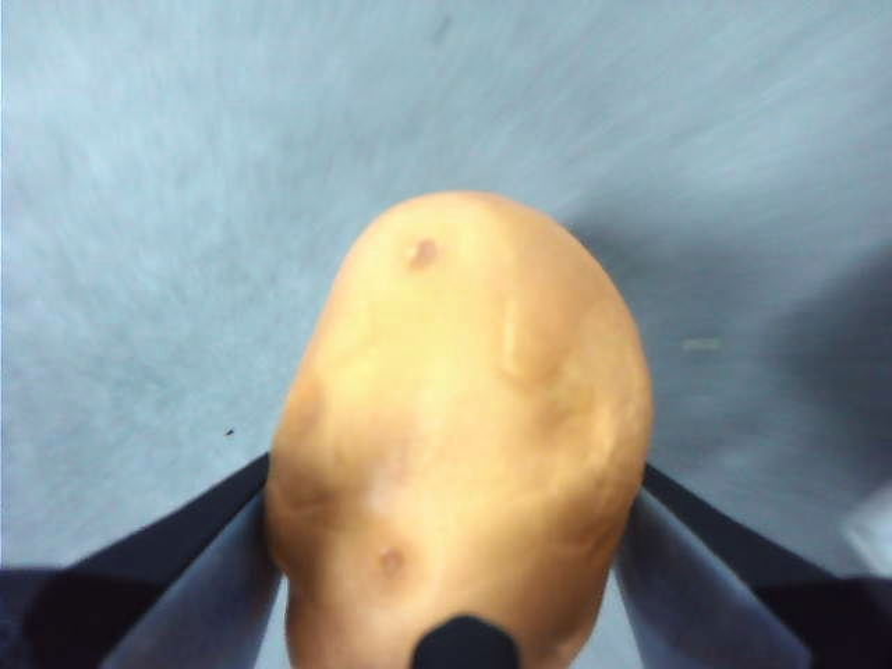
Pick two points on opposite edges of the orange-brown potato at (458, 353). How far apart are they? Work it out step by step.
Actual size ≈ 6.2 cm
Edge pixels: (458, 191), (458, 613)
Size in pixels = 613 − 191 = 422 px
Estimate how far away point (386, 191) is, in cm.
19.8
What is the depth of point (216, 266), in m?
0.204
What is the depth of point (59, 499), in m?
0.207
